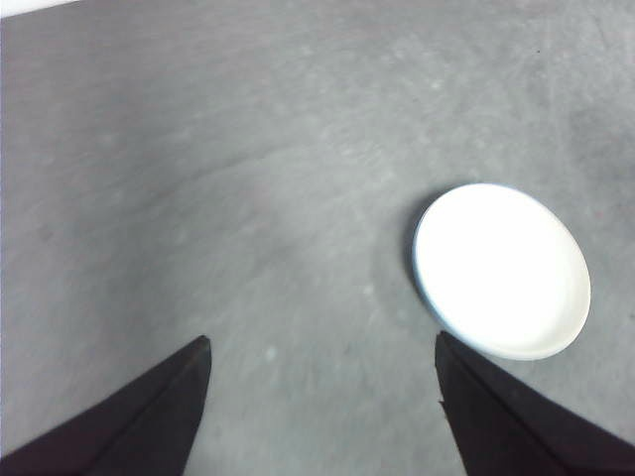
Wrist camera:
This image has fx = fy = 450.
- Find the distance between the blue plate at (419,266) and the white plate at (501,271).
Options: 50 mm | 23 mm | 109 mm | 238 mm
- 109 mm
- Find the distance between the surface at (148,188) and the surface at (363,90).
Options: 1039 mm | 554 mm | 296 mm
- 296 mm
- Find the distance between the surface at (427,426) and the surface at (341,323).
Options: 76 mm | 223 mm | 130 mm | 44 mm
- 130 mm
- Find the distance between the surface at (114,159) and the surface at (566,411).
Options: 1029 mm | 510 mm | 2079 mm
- 510 mm
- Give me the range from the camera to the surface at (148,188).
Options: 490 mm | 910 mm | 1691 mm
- 490 mm
